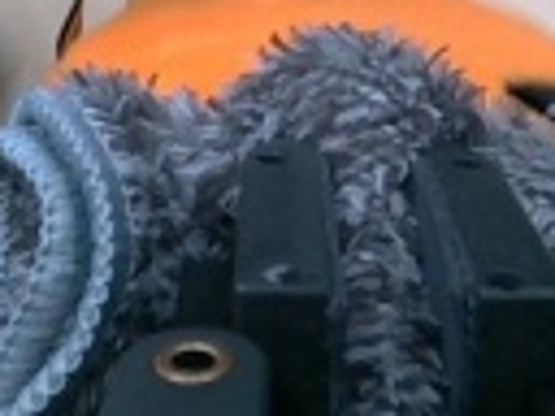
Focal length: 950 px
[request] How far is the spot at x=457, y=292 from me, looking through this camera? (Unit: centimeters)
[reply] The depth is 7.6 cm.
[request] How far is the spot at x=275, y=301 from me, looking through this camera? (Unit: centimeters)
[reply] The depth is 7.4 cm.
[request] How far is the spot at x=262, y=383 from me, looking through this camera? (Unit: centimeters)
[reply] The depth is 6.8 cm.
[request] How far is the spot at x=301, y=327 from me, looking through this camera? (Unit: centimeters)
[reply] The depth is 7.4 cm.
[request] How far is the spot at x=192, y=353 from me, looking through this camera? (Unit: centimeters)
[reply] The depth is 7.2 cm.
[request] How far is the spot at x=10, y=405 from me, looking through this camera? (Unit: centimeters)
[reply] The depth is 8.6 cm.
